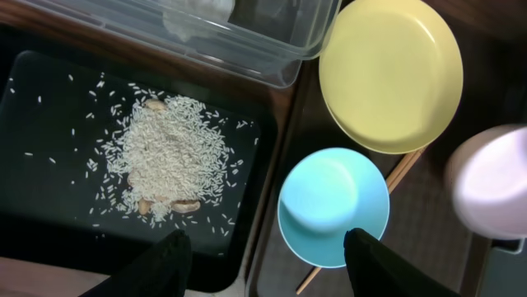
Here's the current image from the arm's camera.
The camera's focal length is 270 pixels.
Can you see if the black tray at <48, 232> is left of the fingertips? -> Yes.
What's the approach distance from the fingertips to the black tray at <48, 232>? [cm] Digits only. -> 12.7
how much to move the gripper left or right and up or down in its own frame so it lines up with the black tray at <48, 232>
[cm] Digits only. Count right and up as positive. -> [-21.4, -11.7]
